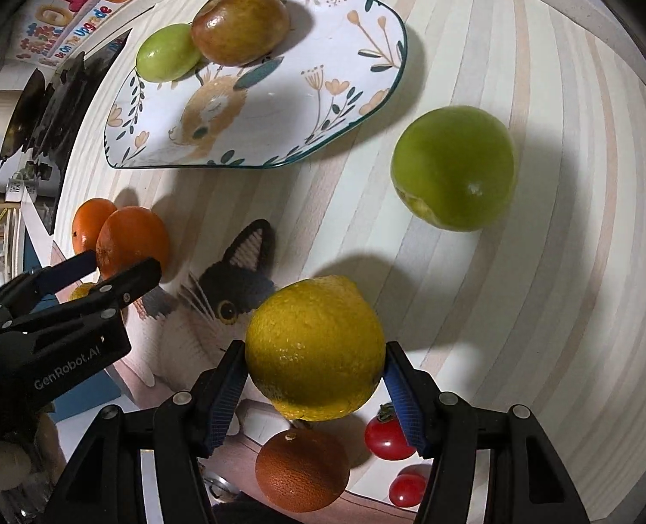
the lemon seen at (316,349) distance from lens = 3.4 inches
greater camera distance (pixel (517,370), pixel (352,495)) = Pixel (352,495)
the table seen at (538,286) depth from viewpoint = 4.4 inches
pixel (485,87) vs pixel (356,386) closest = Pixel (356,386)
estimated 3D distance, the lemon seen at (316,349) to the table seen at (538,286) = 4.9 inches
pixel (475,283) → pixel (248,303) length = 5.2 inches
